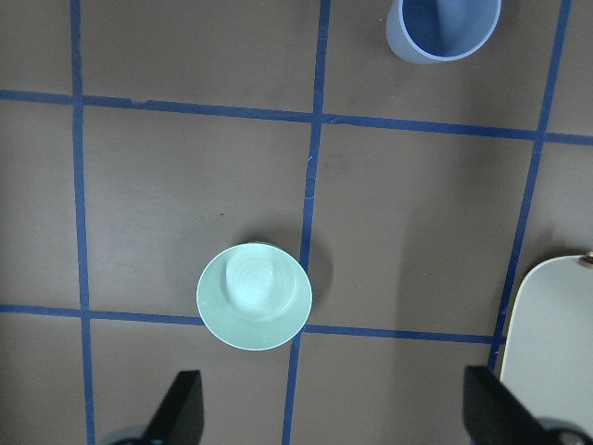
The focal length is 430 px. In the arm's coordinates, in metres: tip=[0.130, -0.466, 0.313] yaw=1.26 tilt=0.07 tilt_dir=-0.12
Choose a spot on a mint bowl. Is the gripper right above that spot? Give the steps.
Mint bowl: at (255, 298)
Where the gripper would land: (305, 223)
Error right in the picture ≈ -0.060 m
Error up in the picture ≈ -0.085 m
Picture right, in the arm's axes = (cos(yaw), sin(yaw)) = (cos(1.26), sin(1.26)) = (0.306, 0.952)
Picture up, in the arm's axes = (-sin(yaw), cos(yaw)) = (-0.952, 0.306)
Move = error right · picture right + error up · picture up = -0.060 · (0.306, 0.952) + (-0.085) · (-0.952, 0.306) = (0.063, -0.083) m
Goal = tip + move = (0.130, -0.466) + (0.063, -0.083) = (0.193, -0.549) m
Distance to move = √(0.063² + (-0.083)²) = 0.104 m
Lined up (within 0.02 m)? 0.104 ≥ 0.02, so no
